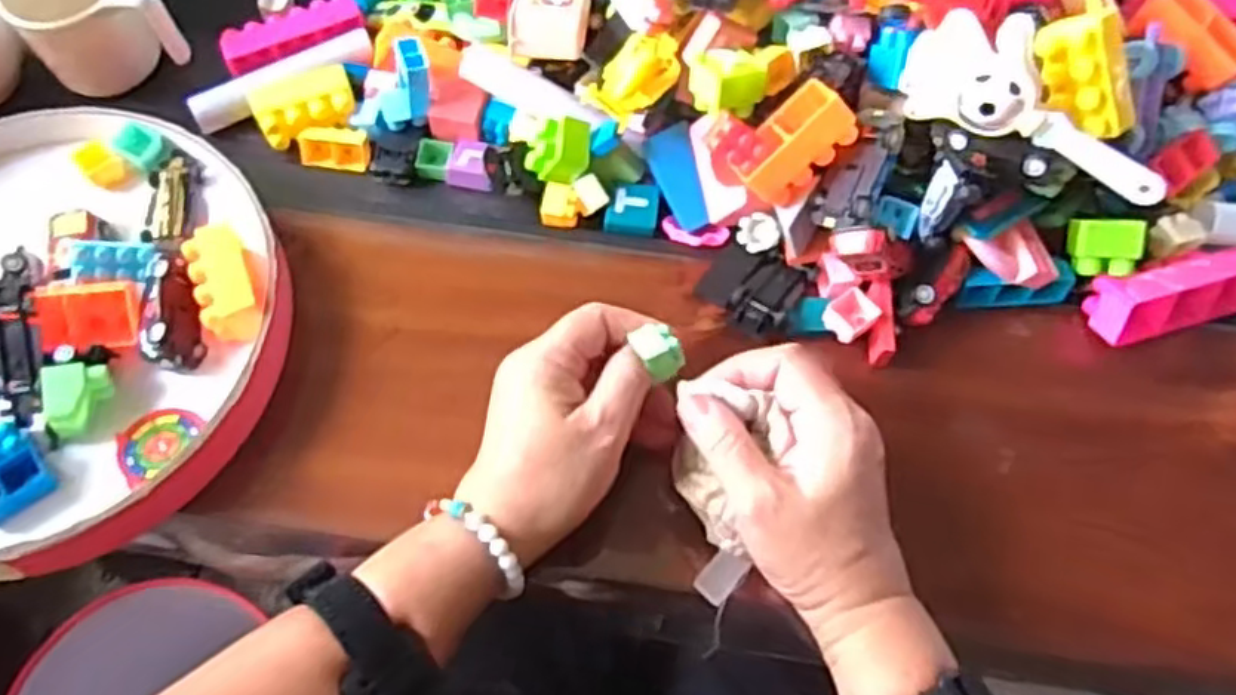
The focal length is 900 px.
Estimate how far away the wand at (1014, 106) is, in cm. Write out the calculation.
Edge pixels: (899, 79), (1166, 181)
True span ≈ 13.8 cm
Span in the image = √((1166 - 899)² + (181 - 79)²) = 286 px
Depth = focal length · true span / span in the image = 900 · 13.8 / 286 = 43.4 cm
